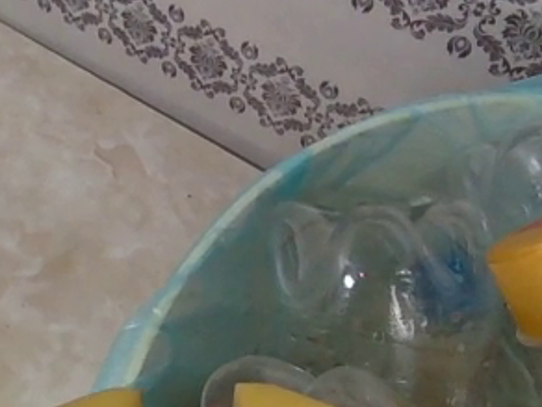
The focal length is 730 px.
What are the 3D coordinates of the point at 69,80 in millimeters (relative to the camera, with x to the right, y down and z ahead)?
(-164, -99, 576)

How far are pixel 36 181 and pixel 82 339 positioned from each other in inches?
5.02

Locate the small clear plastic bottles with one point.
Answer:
(383,279)

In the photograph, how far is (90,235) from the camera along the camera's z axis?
1.660ft

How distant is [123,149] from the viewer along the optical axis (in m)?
0.550

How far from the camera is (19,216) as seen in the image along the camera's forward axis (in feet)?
1.648

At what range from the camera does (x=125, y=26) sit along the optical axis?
536mm

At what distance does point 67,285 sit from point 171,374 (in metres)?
0.335

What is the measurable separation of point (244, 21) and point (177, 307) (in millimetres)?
345

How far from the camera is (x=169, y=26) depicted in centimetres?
51.5

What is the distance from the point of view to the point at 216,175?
21.75 inches

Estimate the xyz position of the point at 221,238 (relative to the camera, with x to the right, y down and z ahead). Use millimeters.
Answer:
(-12, 8, 169)

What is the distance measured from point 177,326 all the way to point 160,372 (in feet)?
0.035

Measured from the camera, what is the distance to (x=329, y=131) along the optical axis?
515 millimetres

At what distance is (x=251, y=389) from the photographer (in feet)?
0.297
